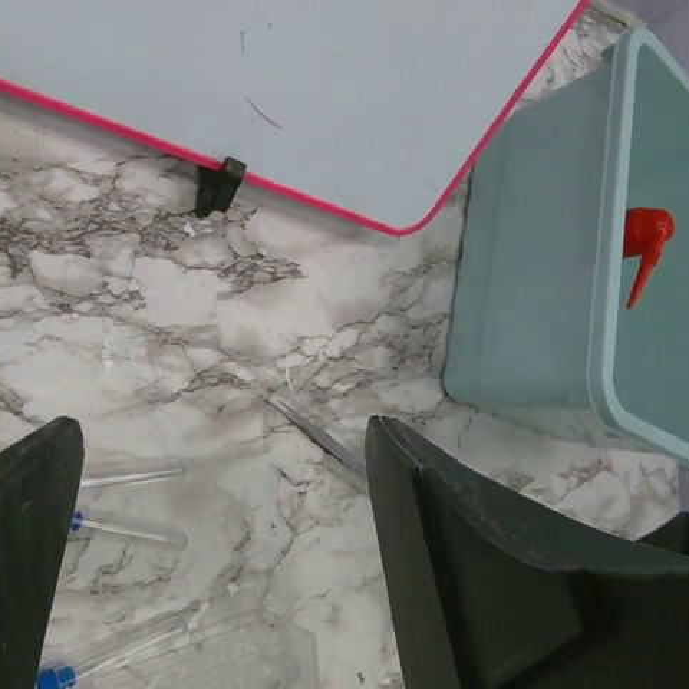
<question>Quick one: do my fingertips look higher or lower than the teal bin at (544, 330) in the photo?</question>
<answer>Lower</answer>
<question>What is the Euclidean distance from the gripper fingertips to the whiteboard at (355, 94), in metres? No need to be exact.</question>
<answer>~0.28 m</answer>
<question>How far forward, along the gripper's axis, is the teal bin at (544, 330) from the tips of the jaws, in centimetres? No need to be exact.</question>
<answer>~20 cm</answer>
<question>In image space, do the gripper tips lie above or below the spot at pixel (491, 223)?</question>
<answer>Below</answer>
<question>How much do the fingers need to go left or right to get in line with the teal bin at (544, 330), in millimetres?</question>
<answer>Right: 204 mm</answer>
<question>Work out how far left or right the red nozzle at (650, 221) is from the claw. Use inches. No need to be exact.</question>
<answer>Right: 11 in</answer>
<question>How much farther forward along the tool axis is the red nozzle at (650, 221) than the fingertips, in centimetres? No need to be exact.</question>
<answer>~25 cm</answer>
